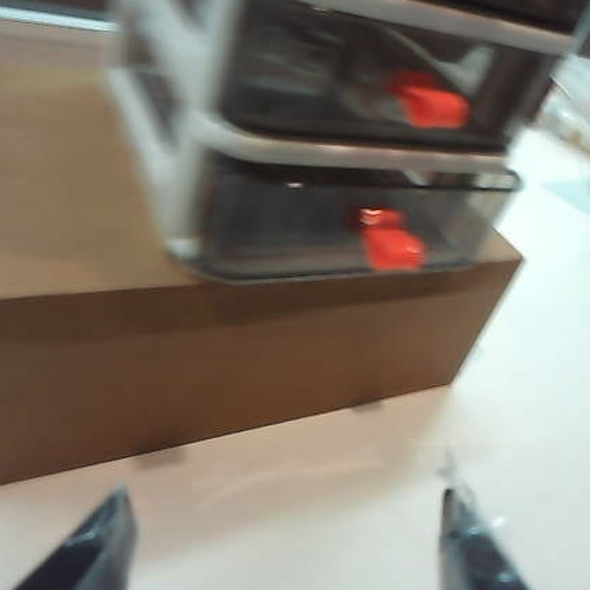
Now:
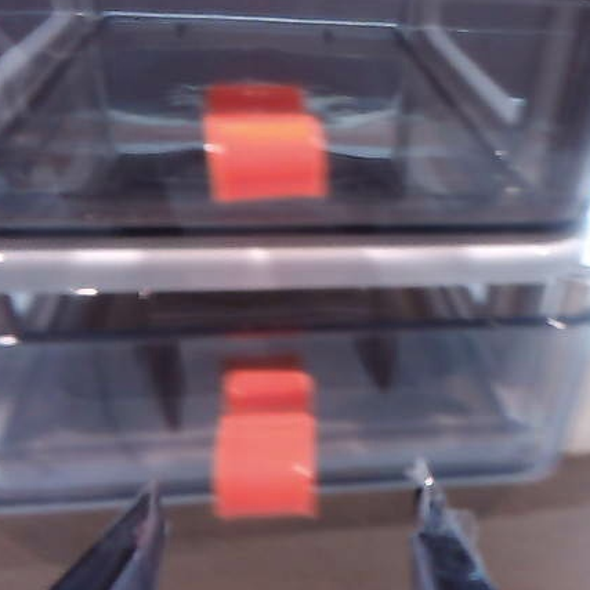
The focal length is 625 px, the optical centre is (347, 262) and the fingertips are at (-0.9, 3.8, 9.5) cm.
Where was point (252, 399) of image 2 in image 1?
[377, 223]
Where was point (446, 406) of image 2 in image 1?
[424, 239]
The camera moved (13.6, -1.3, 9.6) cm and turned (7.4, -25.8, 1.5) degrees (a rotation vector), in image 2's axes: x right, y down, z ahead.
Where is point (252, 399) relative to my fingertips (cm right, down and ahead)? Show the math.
In image 1: (377, 223)
Lens distortion: small
Without the rotation = (377, 223) rotated by (-7.4, 25.8, -1.5) degrees = (687, 301)
Disparity in x = 687 - 252 = 435 px
Pixels from centre = 687 - 347 = 340 px
Depth = (focal length · move right - pixels from centre · move ahead) / disparity = (625 · 13.6 - 340 · 9.6) / 435 = (8500 - 3264) / 435 = 5236 / 435 = 12.0 cm
Right of the camera = (x - centre x) · depth / focal length = (252 - 347) · 12.0 / 625 = -1.8 cm
Down from the camera = (y - centre y) · depth / focal length = (399 - 262) · 12.0 / 625 = 2.6 cm
From the fingertips = (right, down, depth) - fingertips = (-1.8, 2.6, 12.0) - (-0.9, 3.8, 9.5) = (-0.9, -1.2, 2.5) cm
Between the fingers? no
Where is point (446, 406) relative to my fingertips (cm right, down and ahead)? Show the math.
In image 1: (424, 239)
Lens distortion: small
Without the rotation = (424, 239) rotated by (-7.4, 25.8, -1.5) degrees = (752, 318)
Disparity in x = 752 - 446 = 306 px
Pixels from centre = 752 - 347 = 405 px
Depth = (focal length · move right - pixels from centre · move ahead) / disparity = (625 · 13.6 - 405 · 9.6) / 306 = (8500 - 3888) / 306 = 4612 / 306 = 15.1 cm
Right of the camera = (x - centre x) · depth / focal length = (446 - 347) · 15.1 / 625 = 2.4 cm
Down from the camera = (y - centre y) · depth / focal length = (406 - 262) · 15.1 / 625 = 3.5 cm
From the fingertips = (right, down, depth) - fingertips = (2.4, 3.5, 15.1) - (-0.9, 3.8, 9.5) = (3.3, -0.3, 5.6) cm
Between the fingers? no
